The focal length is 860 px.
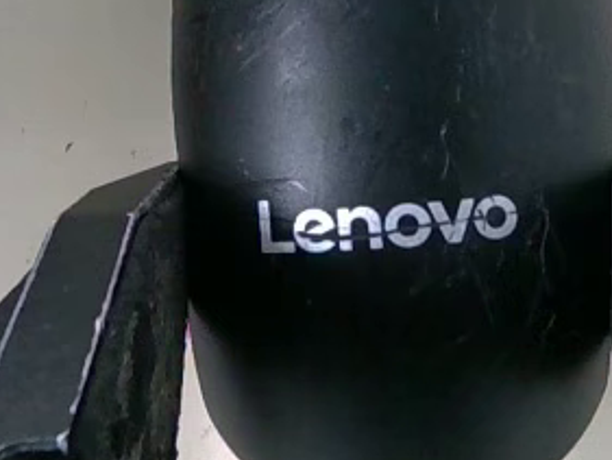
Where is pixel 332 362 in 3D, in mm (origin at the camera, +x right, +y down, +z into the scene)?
(3, 13, 86)

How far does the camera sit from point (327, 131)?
0.285 feet

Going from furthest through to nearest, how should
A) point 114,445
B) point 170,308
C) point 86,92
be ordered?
point 86,92 → point 170,308 → point 114,445

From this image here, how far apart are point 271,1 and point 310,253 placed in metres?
0.028

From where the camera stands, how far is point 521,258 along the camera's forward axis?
8.5cm

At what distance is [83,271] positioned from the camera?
70 millimetres

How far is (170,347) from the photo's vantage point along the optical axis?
3.38 inches

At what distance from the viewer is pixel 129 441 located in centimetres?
7.0

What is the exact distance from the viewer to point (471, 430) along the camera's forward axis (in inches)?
3.45

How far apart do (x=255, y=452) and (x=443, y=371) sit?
24 millimetres

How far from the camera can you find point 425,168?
84 millimetres

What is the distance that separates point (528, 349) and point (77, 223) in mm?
45

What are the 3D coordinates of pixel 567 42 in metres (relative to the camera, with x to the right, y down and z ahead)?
(0.028, -0.020, 0.092)

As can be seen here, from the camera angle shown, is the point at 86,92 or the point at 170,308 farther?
the point at 86,92

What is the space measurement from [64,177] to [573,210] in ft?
0.265

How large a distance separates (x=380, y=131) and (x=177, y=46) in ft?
0.104

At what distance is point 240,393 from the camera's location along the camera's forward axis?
9.4 cm

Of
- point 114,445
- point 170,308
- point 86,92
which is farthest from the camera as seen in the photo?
point 86,92

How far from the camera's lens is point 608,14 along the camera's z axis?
9.9 cm

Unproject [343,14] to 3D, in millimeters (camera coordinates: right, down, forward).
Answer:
(4, -23, 89)

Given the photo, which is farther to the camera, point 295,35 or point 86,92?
point 86,92
